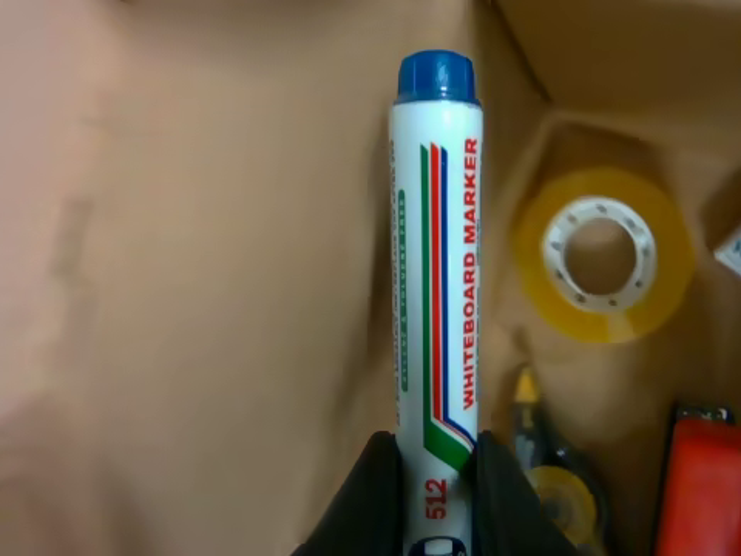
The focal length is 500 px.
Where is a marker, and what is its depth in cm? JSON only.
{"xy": [436, 115], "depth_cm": 7.6}
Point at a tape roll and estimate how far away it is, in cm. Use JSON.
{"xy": [604, 193], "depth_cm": 16.2}
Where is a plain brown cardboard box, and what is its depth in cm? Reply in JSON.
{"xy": [172, 391], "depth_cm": 13.7}
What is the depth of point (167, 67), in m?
0.14
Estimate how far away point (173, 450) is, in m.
0.14
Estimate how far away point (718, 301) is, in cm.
16.3
